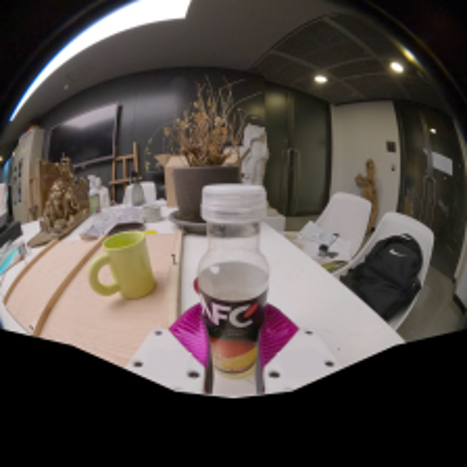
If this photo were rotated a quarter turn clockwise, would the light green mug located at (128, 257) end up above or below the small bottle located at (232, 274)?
above

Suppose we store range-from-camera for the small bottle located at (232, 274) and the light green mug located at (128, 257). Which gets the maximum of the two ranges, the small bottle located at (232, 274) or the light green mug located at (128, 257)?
the light green mug

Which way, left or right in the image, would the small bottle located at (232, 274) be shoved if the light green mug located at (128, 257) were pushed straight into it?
right

